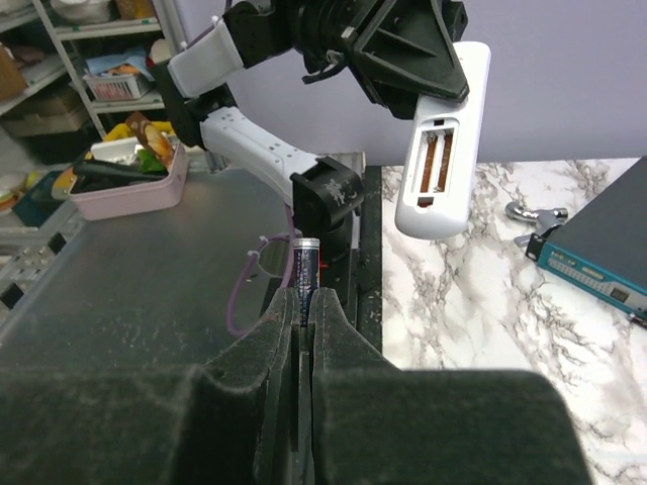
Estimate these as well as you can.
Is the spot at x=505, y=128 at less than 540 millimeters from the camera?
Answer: No.
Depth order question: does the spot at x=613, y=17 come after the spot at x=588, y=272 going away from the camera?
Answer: Yes.
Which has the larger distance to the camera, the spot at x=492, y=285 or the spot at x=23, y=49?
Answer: The spot at x=23, y=49.
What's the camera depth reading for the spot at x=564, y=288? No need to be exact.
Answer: 503 millimeters.
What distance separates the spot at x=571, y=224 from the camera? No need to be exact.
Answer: 525 millimeters.
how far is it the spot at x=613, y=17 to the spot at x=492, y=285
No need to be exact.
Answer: 466 millimeters.
